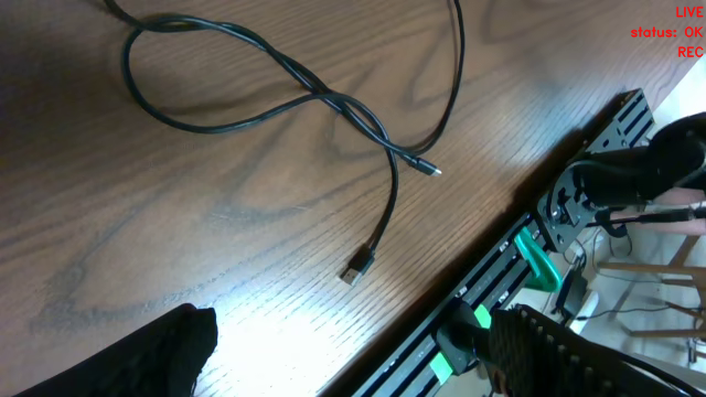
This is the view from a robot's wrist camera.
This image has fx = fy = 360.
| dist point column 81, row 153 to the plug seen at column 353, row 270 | 20.7cm. |
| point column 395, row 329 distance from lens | 31.9cm. |
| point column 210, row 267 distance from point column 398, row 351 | 16.5cm. |
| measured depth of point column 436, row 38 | 36.3cm. |
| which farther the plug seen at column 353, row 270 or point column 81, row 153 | The plug seen at column 353, row 270. |
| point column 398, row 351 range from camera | 29.7cm. |
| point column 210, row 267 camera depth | 25.3cm. |
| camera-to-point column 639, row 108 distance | 49.3cm. |
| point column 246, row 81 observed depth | 27.3cm. |
